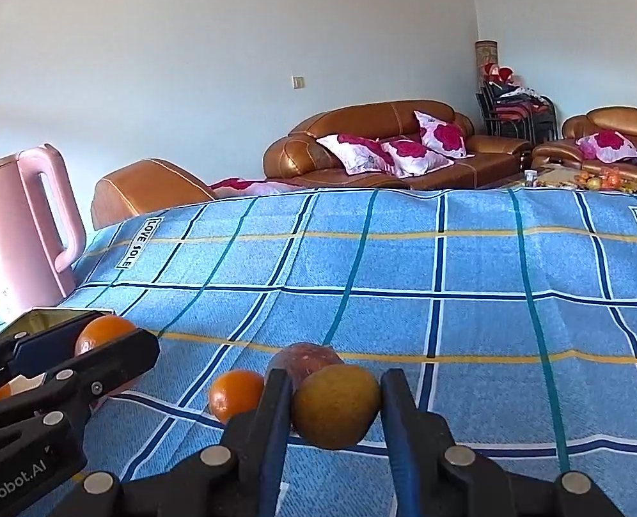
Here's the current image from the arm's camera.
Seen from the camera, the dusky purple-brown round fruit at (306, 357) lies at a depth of 21 centimeters.
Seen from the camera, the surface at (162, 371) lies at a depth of 28 centimeters.
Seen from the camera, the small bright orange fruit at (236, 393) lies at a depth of 21 centimeters.
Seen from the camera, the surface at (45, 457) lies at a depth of 8 centimeters.
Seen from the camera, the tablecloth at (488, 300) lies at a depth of 30 centimeters.
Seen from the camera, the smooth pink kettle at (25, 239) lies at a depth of 41 centimeters.
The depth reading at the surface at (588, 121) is 283 centimeters.
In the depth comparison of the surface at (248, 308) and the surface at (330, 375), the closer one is the surface at (330, 375).
